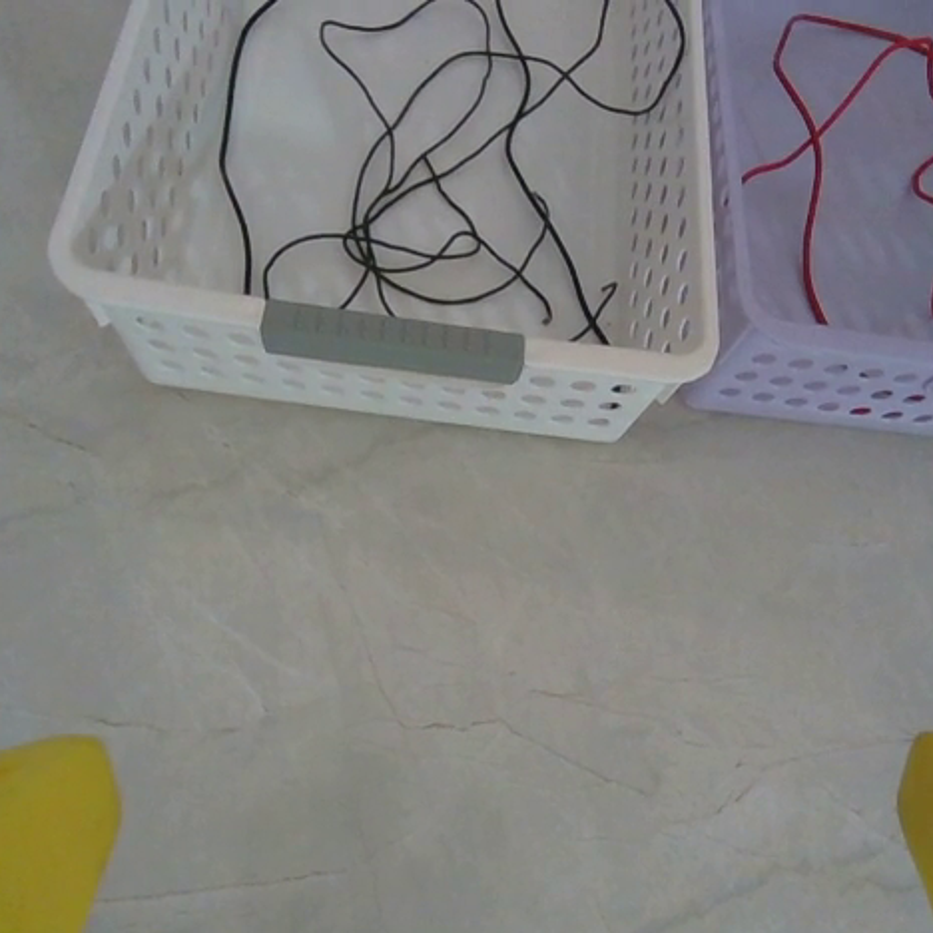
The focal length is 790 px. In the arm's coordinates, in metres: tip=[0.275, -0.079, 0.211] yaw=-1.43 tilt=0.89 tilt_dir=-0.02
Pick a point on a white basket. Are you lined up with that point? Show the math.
White basket: pixel (94, 240)
Spot straight below the gripper: (391, 813)
Offset right in the image ~ -0.108 m
Offset up in the image ~ 0.166 m
Image right, in the arm's axes = (cos(yaw), sin(yaw)) = (cos(-1.43), sin(-1.43)) = (0.140, -0.990)
Image up, in the arm's axes = (-sin(yaw), cos(yaw)) = (0.990, 0.140)
Move = offset right * image right + offset up * image up = -0.108 * (0.140, -0.990) + 0.166 * (0.990, 0.140) = (0.149, 0.130) m
New position = tip + move = (0.275, -0.079) + (0.149, 0.130) = (0.424, 0.051) m
Length of the move = sqrt(0.149**2 + 0.130**2) = 0.198 m
Lined up (within 0.02 m)? 0.198 >= 0.02, so no
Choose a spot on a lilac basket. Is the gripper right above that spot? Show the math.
Lilac basket: pixel (912, 389)
Spot straight below the gripper: (391, 813)
Offset right in the image ~ 0.192 m
Offset up in the image ~ 0.153 m
Image right, in the arm's axes = (cos(yaw), sin(yaw)) = (cos(-1.43), sin(-1.43)) = (0.140, -0.990)
Image up, in the arm's axes = (-sin(yaw), cos(yaw)) = (0.990, 0.140)
Move = offset right * image right + offset up * image up = 0.192 * (0.140, -0.990) + 0.153 * (0.990, 0.140) = (0.178, -0.169) m
New position = tip + move = (0.275, -0.079) + (0.178, -0.169) = (0.453, -0.248) m
Length of the move = sqrt(0.178**2 + (-0.169)**2) = 0.245 m
Lined up (within 0.02 m)? 0.245 >= 0.02, so no
